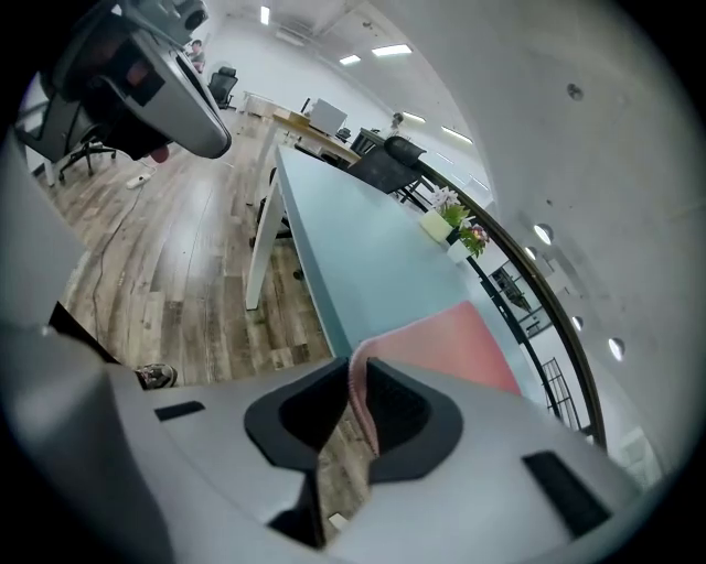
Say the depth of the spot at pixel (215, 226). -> 0.907 meters
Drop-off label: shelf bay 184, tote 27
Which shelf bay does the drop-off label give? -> Shelf bay 184
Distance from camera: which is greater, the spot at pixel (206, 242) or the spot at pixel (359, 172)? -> the spot at pixel (359, 172)
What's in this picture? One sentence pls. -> A wrist or hand-held gripper view of an office-like room, with a long pale-blue table, flowers in pots, desks and chairs in the background, and a wood-look floor.
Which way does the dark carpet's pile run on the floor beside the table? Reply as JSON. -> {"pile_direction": null, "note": "The floor isn't dark carpet; it's wood-look planks."}
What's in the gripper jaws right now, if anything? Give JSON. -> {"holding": "pink cloth", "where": "edge pinched between the black fingertips"}
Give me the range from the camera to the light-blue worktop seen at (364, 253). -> 0.209 meters
